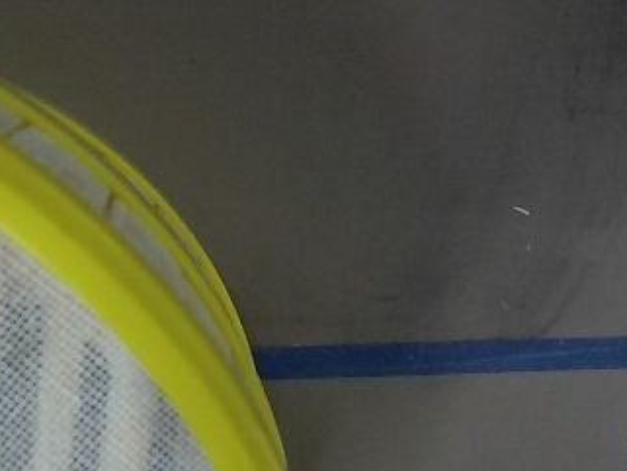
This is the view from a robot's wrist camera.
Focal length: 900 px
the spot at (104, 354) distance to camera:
5.8 inches
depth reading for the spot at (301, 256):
9.7 inches
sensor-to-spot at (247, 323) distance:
9.7 inches
